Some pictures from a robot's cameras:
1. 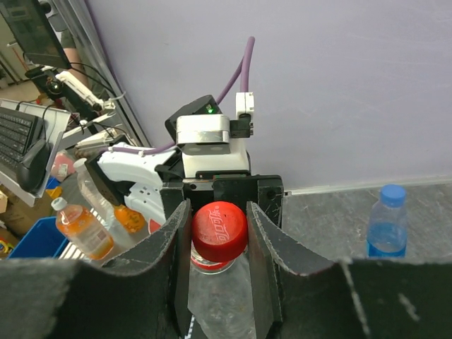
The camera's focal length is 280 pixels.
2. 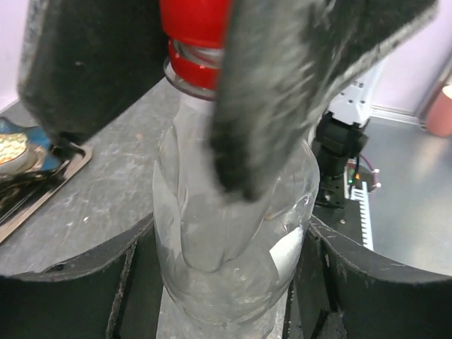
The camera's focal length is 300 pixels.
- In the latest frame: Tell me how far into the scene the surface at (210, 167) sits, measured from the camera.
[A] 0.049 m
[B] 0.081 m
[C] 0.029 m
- [B]
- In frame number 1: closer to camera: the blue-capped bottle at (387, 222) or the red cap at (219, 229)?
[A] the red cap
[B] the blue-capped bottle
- [A]
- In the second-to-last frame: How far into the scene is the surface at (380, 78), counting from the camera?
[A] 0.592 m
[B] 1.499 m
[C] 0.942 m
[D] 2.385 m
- [A]
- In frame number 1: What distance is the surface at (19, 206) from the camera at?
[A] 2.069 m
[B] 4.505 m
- [A]
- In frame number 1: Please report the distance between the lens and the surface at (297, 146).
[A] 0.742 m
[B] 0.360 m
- [A]
